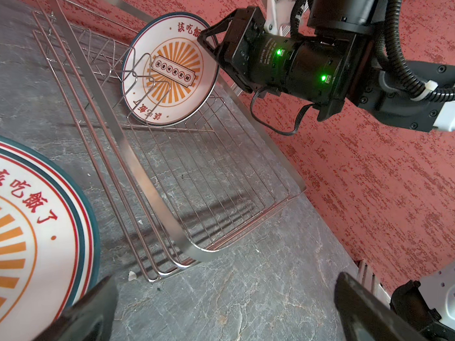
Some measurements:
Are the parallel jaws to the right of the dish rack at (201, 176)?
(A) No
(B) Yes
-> B
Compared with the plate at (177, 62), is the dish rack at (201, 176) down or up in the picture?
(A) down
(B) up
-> A
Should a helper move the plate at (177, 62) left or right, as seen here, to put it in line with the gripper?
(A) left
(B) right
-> B
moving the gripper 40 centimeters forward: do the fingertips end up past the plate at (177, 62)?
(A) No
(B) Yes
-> B
